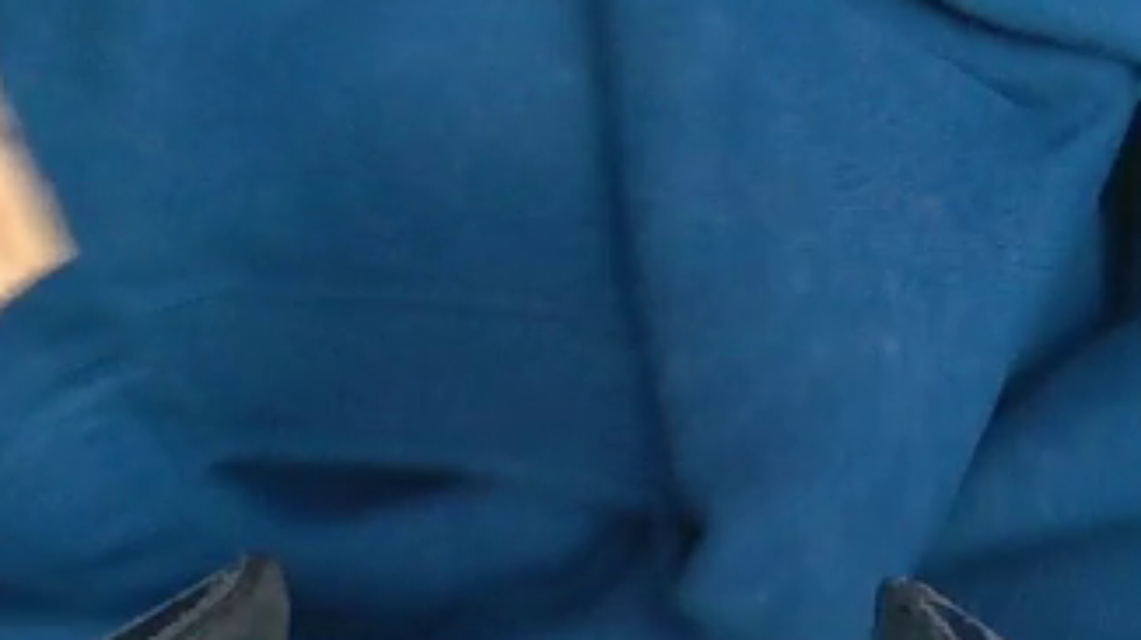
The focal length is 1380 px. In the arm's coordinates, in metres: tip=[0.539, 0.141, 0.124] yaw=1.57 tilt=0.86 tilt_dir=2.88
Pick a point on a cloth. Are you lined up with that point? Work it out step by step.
Cloth: pixel (708, 117)
Spot straight below the gripper: (494, 549)
Gap right in the picture ≈ 0.027 m
Gap up in the picture ≈ 0.060 m
Picture right, in the arm's axes = (cos(yaw), sin(yaw)) = (cos(1.57), sin(1.57)) = (0.001, 1.000)
Picture up, in the arm's axes = (-sin(yaw), cos(yaw)) = (-1.000, 0.001)
Move = gap right × picture right + gap up × picture up = 0.027 × (0.001, 1.000) + 0.060 × (-1.000, 0.001) = (-0.060, 0.027) m
Target = tip + move = (0.539, 0.141) + (-0.060, 0.027) = (0.479, 0.168) m
Distance to move = √((-0.060)² + 0.027²) = 0.066 m
Lined up (within 0.02 m)? 0.066 ≥ 0.02, so no
